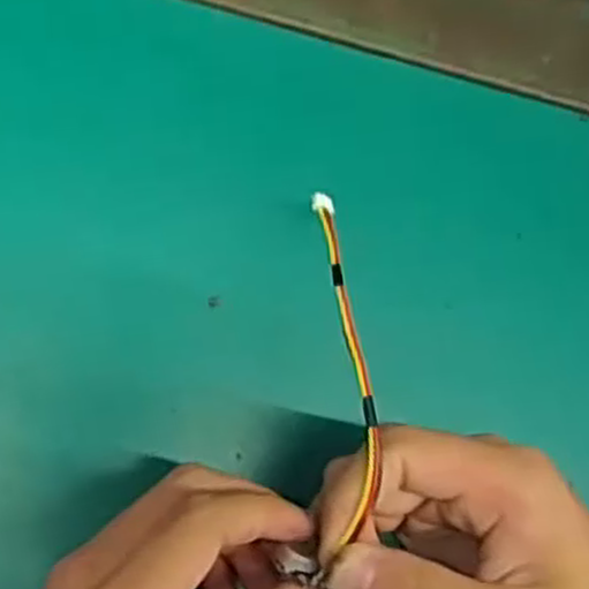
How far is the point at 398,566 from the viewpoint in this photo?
0.278m

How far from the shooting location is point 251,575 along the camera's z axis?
1.018 feet

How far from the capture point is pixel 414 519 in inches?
12.52

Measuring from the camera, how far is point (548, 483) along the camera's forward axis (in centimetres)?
29.3

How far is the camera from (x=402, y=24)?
15.46 inches

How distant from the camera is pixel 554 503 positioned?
0.292 meters

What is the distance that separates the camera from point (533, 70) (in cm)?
40.5

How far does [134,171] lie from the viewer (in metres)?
0.424
